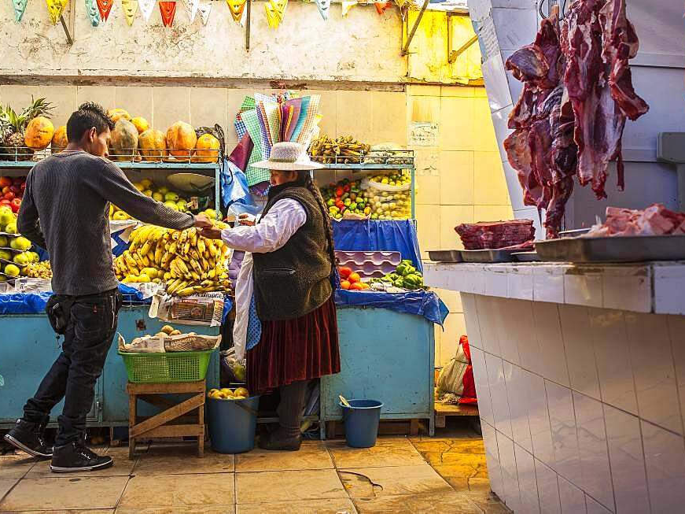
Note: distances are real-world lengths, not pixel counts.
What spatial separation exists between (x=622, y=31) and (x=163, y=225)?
10.1 feet

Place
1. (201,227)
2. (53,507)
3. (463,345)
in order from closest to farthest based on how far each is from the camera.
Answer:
(53,507) → (201,227) → (463,345)

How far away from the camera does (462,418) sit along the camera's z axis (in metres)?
6.23

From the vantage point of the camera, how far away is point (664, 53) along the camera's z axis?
313 cm

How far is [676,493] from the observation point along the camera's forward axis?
7.36 feet

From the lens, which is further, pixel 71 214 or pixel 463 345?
pixel 463 345

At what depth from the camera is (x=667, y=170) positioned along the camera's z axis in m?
3.15

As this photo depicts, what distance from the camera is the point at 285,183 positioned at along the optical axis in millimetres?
5392

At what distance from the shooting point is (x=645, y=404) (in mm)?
2368

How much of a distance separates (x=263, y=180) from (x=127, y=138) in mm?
1181

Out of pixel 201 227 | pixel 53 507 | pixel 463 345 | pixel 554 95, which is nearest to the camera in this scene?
pixel 554 95

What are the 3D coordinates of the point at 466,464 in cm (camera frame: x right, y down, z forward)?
(82, 136, 495)

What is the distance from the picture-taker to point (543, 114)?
3.10m

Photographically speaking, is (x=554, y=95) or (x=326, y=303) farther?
(x=326, y=303)

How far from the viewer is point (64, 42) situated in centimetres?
689

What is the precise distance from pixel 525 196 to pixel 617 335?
106 centimetres

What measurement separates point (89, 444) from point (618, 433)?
414cm

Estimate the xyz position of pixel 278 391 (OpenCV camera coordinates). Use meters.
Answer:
(-0.49, 1.04, 5.83)

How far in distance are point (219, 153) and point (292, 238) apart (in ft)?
5.18

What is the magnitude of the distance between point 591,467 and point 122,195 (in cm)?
313

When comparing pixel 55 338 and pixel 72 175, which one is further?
pixel 55 338

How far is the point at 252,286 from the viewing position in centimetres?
533

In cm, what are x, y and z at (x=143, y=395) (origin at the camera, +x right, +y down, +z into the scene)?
(-140, 98, 533)
